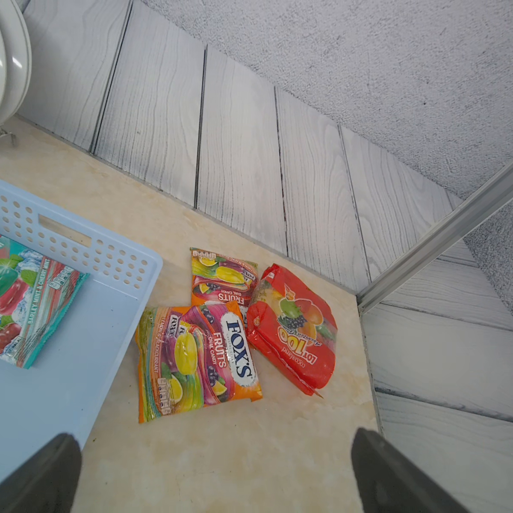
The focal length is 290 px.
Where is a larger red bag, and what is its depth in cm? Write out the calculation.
Pixel: (290, 321)
Edge pixels: (254, 292), (334, 365)
Apparent size = √((334 − 254)² + (365 − 292)²) = 108 px
True size ≈ 14.8 cm
Distance = focal length × true size / apparent size = 290 × 14.8 / 108 = 39.7 cm
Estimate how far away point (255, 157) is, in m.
0.523
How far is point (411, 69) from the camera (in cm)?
41.1
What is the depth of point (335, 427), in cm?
41.5
